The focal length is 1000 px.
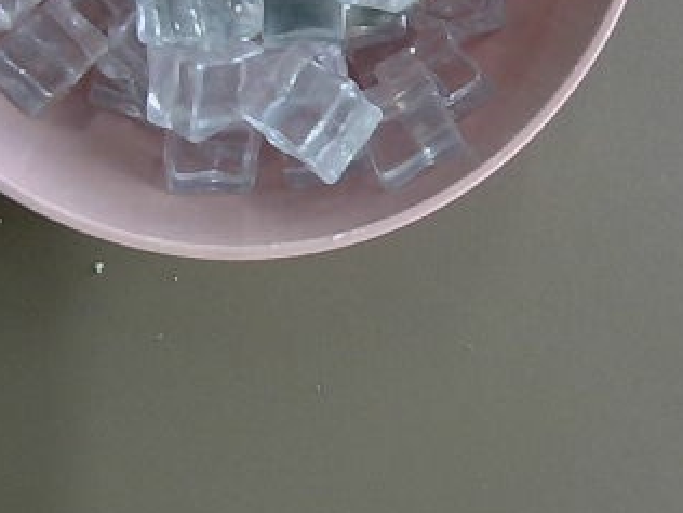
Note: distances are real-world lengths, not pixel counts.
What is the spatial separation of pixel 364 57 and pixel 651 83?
0.111m

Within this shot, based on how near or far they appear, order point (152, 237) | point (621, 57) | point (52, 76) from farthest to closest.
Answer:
point (621, 57)
point (52, 76)
point (152, 237)

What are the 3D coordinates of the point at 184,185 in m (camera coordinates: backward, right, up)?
(-0.270, -0.042, 0.019)

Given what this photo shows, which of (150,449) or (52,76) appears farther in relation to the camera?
(150,449)

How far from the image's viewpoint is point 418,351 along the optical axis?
0.341m

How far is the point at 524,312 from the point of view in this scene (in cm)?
34.1

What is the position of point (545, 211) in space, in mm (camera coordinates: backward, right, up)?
(-336, 69, 15)

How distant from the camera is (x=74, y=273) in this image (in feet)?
1.081

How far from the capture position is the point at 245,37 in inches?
9.65

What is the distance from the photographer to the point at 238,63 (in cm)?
24.5

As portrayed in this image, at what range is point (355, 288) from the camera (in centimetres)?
33.6

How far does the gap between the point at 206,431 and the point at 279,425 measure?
0.082 ft

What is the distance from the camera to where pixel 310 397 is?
0.341m

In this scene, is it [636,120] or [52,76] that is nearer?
[52,76]

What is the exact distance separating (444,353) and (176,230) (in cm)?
13.0

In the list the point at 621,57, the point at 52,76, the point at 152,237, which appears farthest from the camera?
the point at 621,57

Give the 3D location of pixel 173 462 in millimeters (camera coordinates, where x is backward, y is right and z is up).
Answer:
(-342, -57, -70)

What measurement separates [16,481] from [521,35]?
22.0 cm

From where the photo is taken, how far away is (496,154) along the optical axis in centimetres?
23.6

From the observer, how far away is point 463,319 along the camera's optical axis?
340 mm

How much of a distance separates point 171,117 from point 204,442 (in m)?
0.133

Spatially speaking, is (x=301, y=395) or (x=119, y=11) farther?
(x=301, y=395)

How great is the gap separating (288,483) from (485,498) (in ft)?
0.227
